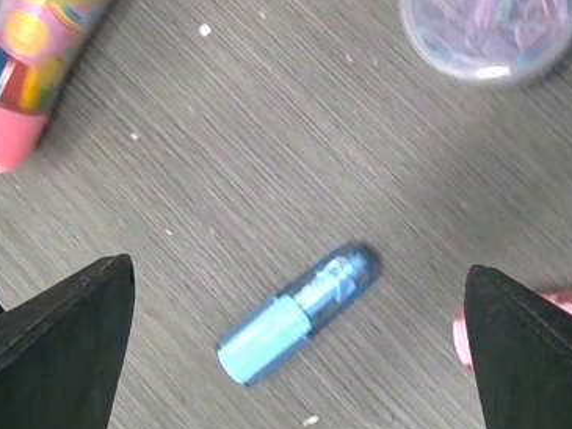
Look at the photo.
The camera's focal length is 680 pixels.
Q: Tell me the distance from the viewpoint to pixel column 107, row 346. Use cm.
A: 13.5cm
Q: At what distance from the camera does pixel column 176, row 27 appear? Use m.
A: 0.317m
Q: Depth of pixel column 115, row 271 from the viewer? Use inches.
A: 5.5in
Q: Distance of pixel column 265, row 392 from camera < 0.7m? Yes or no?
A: Yes
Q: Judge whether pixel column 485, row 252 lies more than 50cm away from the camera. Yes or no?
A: No
